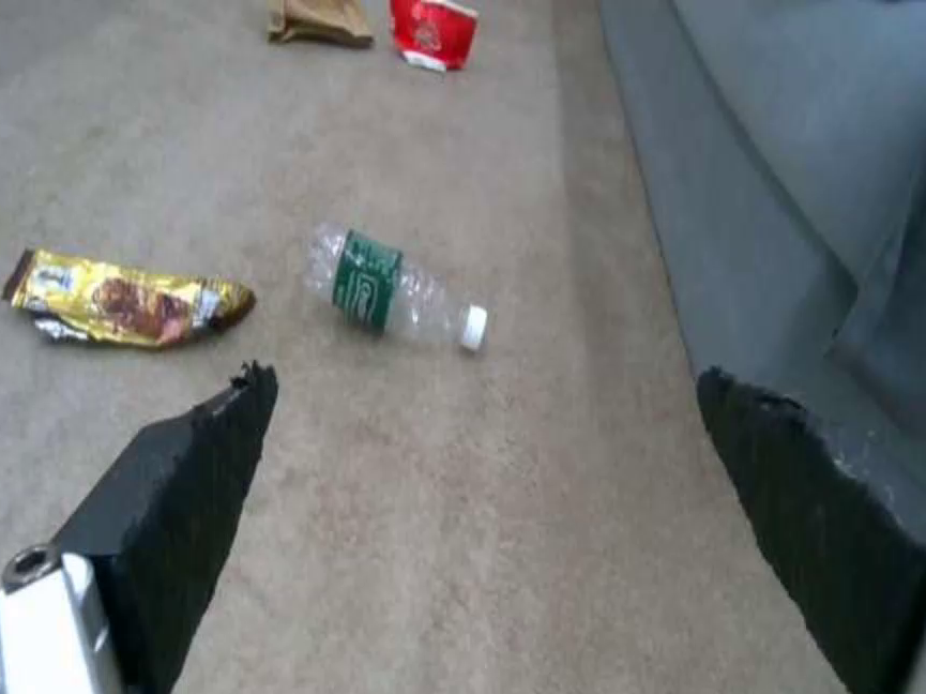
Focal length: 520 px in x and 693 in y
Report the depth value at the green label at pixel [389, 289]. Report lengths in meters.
Around 0.484 meters.

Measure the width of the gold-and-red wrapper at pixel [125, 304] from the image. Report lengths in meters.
Around 0.071 meters.

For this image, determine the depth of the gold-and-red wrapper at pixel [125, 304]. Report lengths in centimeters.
Around 48.3 centimeters.

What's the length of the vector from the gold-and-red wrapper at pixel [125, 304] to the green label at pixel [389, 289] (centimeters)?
Around 24.5 centimeters.

